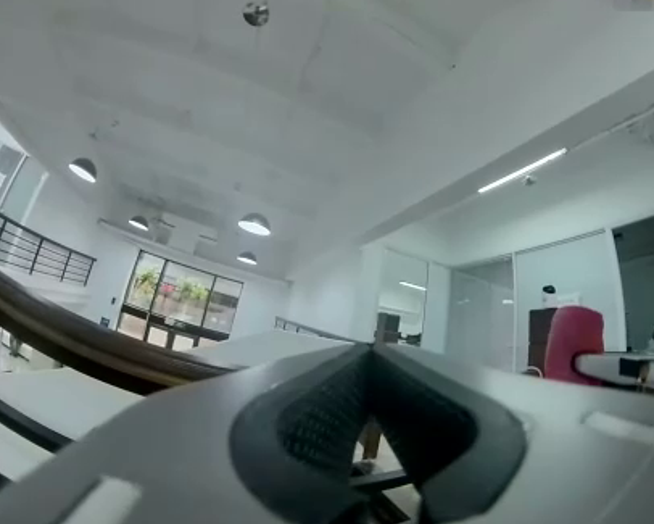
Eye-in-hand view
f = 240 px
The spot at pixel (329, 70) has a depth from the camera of 2.05 m.
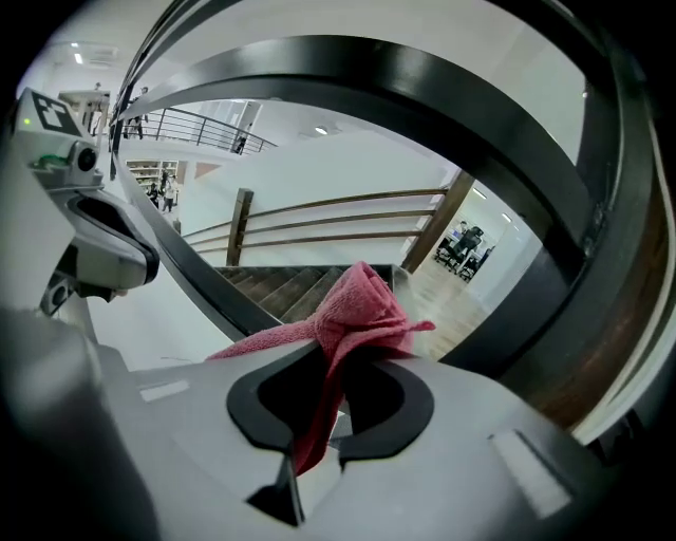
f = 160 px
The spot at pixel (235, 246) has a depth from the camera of 1.92 m.
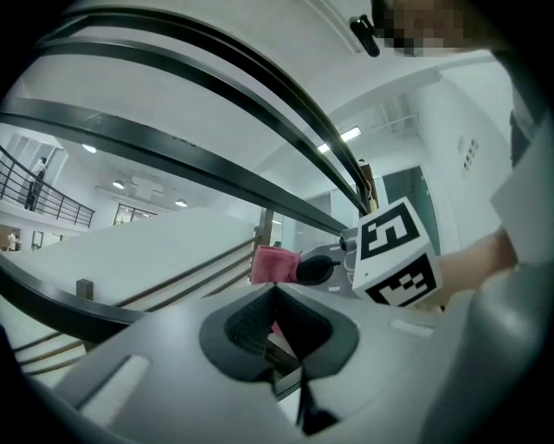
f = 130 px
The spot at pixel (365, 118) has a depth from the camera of 1.93 m.
